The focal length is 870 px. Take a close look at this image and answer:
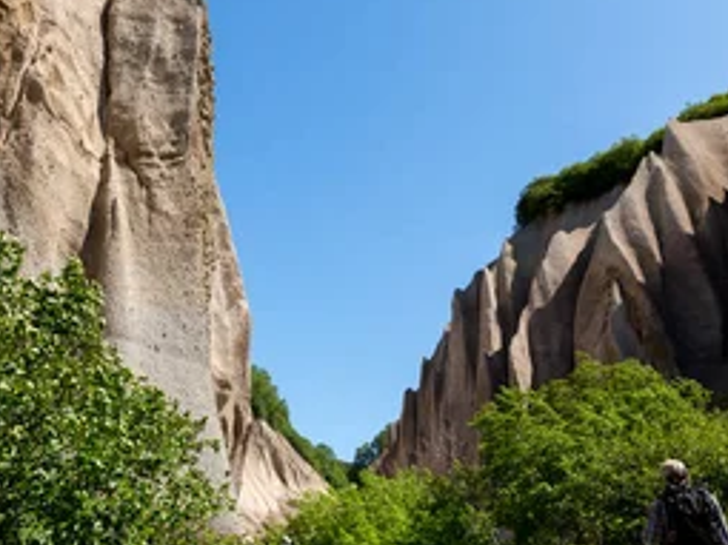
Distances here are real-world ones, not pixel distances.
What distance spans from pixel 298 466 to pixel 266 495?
825 centimetres

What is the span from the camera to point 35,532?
22.1 feet

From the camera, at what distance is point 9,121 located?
17.9 metres

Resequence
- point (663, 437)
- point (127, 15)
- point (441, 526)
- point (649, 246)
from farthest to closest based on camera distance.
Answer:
point (649, 246)
point (127, 15)
point (441, 526)
point (663, 437)

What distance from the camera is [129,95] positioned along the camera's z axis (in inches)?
805

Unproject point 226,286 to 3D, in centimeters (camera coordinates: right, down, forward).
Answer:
(-405, 40, 2496)

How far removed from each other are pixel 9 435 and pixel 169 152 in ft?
47.1

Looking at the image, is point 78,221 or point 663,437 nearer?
point 663,437

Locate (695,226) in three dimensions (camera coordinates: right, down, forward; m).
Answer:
(12.31, -1.77, 34.67)

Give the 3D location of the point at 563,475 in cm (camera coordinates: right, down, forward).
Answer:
(321, 332, 1493)

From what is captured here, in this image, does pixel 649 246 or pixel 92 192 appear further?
pixel 649 246

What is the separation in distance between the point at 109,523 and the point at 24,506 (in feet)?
2.39

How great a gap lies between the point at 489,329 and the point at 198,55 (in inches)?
990

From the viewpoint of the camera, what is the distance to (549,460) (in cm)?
1522

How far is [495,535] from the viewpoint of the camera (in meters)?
17.0

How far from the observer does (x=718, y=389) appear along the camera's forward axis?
30.7 m

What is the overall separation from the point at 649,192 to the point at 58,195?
1015 inches

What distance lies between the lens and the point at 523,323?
39.7m

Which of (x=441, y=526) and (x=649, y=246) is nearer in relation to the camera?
(x=441, y=526)

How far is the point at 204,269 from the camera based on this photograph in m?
19.9

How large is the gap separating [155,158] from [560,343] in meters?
23.2

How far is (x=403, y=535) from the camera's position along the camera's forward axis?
18396 mm

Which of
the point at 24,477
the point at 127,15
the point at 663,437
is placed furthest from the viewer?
the point at 127,15
